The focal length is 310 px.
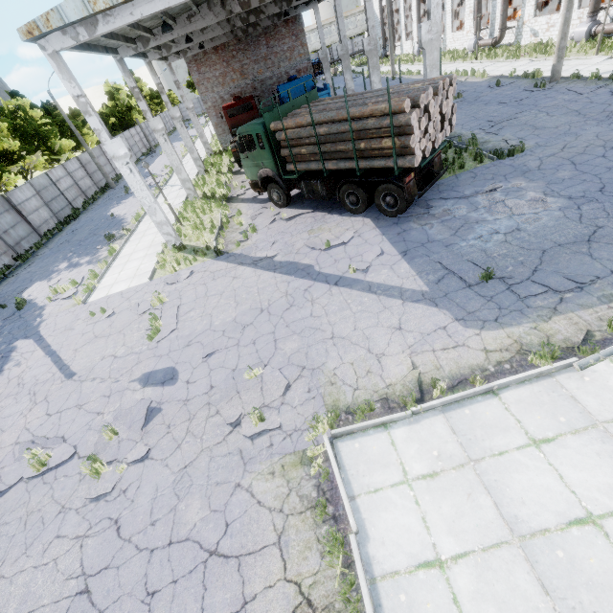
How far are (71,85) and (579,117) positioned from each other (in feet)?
65.4

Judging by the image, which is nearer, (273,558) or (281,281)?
(273,558)

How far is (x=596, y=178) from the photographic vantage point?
9.38 metres

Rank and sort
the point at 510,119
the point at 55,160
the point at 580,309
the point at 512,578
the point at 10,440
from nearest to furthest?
the point at 512,578 < the point at 580,309 < the point at 10,440 < the point at 510,119 < the point at 55,160

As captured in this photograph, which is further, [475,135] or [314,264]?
[475,135]

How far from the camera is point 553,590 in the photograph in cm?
355

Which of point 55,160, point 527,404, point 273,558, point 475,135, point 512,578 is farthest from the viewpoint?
point 55,160

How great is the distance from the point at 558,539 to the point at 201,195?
73.2ft

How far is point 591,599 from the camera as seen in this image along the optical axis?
343 cm

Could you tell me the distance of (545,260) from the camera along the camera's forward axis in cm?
745

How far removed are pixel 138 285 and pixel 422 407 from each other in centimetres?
1210

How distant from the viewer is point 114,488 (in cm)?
612

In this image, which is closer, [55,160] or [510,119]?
[510,119]

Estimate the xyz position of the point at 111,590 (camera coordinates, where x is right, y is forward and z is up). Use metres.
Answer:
(-3.06, 4.82, -4.46)

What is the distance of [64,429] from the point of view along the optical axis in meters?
7.77

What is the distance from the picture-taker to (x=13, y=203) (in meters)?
22.2

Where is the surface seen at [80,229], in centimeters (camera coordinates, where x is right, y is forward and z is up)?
(-1715, 2330, 586)

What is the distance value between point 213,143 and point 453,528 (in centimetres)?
3902

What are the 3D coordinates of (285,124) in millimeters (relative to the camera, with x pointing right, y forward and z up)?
(-751, 11180, 6655)

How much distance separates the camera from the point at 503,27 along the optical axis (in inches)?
1122

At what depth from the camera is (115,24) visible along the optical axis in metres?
9.96

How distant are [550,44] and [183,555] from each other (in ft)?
122

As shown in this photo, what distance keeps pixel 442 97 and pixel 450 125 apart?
1291 mm
